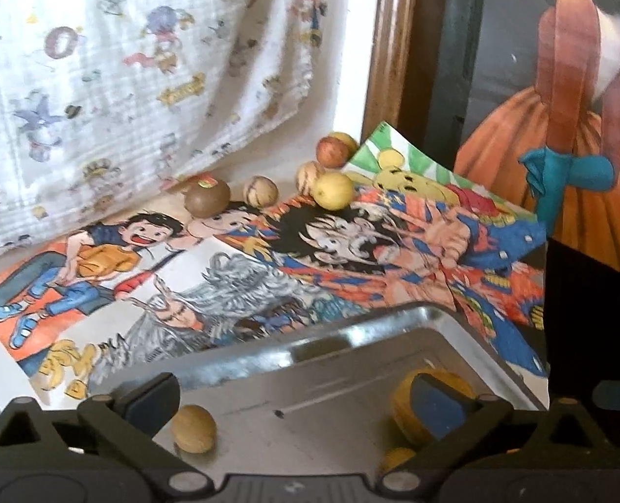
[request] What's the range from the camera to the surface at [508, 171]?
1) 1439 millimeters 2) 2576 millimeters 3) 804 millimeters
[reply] 3
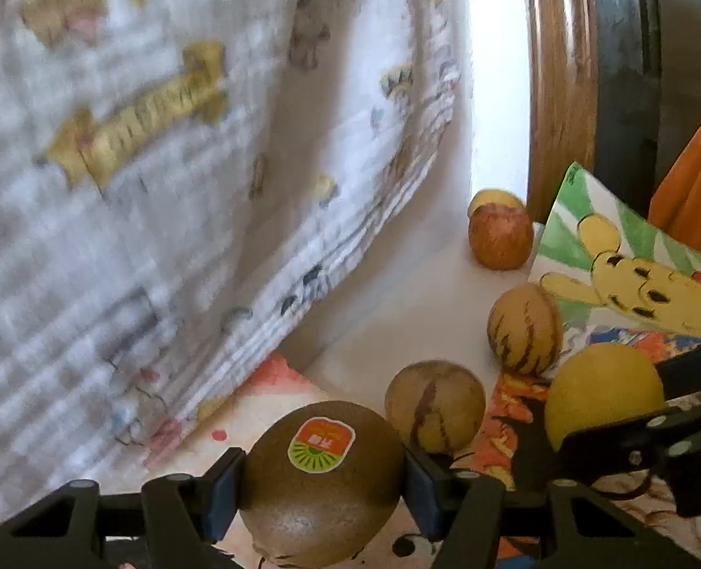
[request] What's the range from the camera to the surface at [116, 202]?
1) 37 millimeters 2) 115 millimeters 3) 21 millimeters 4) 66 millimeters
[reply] 2
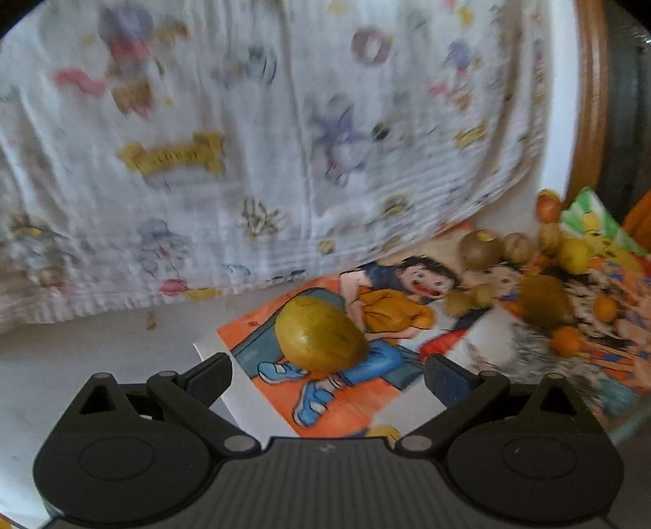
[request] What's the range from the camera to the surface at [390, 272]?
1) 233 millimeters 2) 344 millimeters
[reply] 2
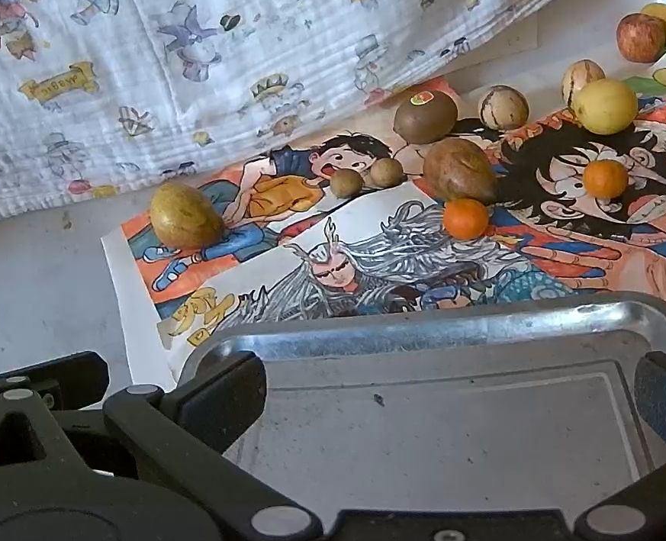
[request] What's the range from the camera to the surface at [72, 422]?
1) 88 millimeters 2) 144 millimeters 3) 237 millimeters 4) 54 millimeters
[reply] 1
